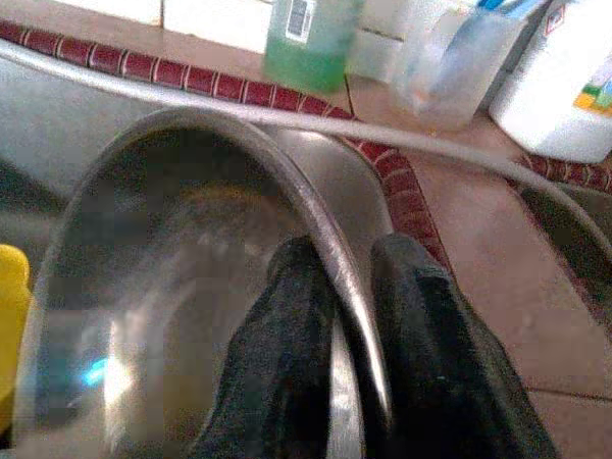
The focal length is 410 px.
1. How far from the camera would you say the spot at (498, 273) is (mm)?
The depth is 186 mm.
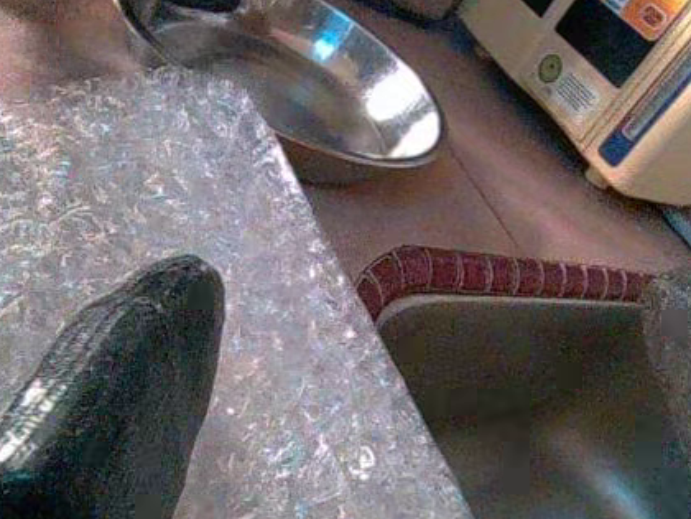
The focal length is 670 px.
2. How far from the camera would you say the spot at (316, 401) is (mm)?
The depth is 154 mm.
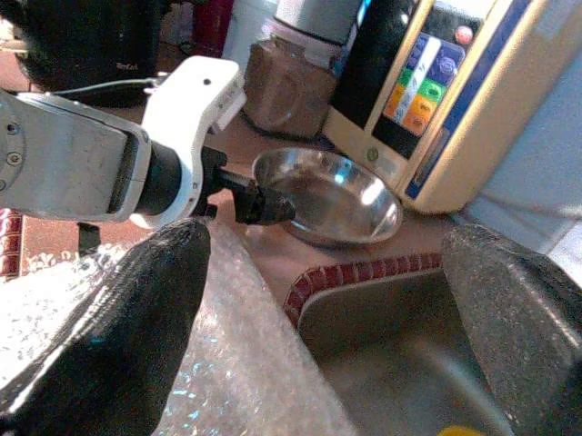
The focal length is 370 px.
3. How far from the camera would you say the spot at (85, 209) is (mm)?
The depth is 179 mm.
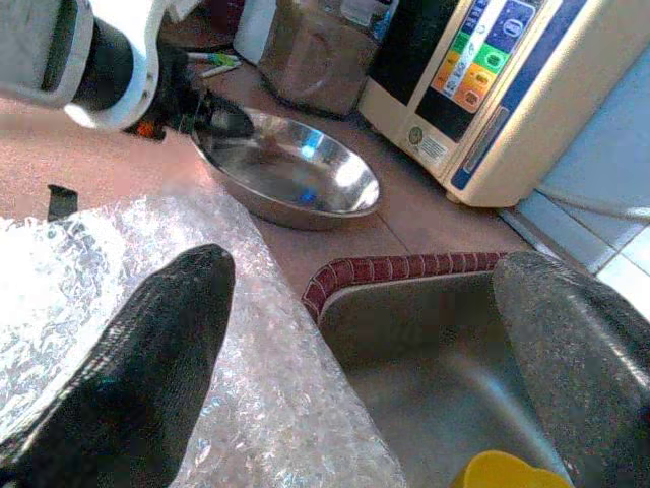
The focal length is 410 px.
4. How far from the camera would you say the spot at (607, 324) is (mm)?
The depth is 67 mm.
